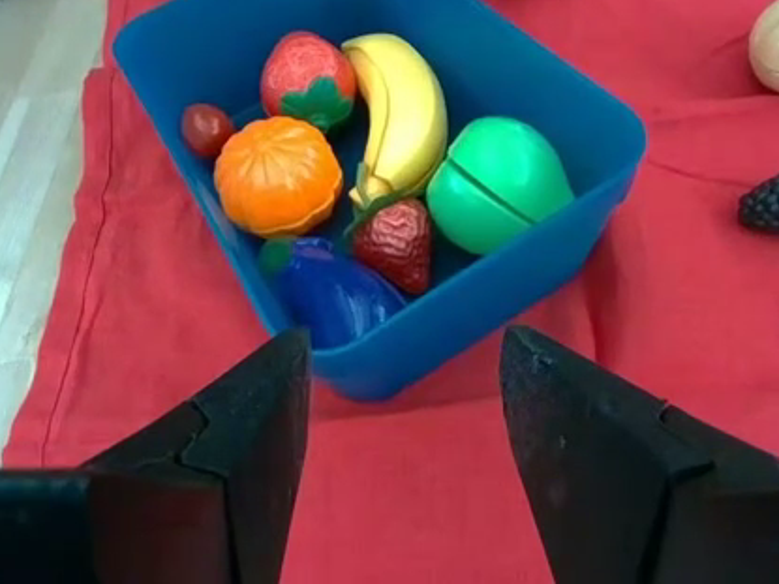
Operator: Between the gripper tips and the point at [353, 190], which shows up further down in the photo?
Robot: The gripper tips
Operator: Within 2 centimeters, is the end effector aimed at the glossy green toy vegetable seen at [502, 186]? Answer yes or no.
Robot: No
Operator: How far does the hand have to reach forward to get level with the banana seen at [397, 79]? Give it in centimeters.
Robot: 17.0 centimeters
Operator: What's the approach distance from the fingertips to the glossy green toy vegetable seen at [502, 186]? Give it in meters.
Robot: 0.102 meters
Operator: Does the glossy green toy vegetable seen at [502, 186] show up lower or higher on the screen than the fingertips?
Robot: Higher
